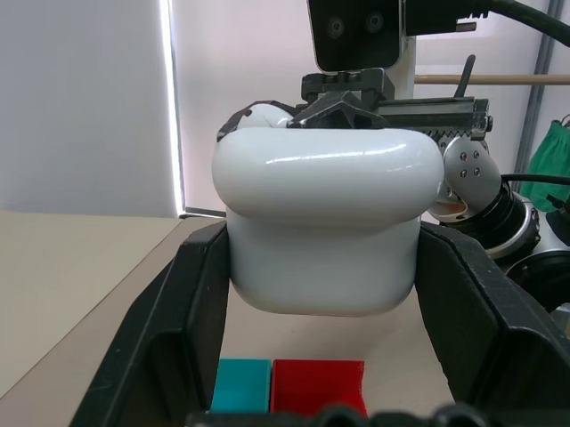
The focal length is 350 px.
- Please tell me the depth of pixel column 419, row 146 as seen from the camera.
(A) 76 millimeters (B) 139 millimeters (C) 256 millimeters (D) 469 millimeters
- A
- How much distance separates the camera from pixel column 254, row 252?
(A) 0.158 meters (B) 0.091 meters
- B
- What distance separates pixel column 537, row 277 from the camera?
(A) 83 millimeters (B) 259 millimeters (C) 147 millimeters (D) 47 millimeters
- B
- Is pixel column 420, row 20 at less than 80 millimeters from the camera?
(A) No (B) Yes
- A
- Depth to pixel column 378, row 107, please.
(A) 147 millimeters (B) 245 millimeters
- A
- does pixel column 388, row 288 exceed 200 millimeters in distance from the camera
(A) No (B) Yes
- A
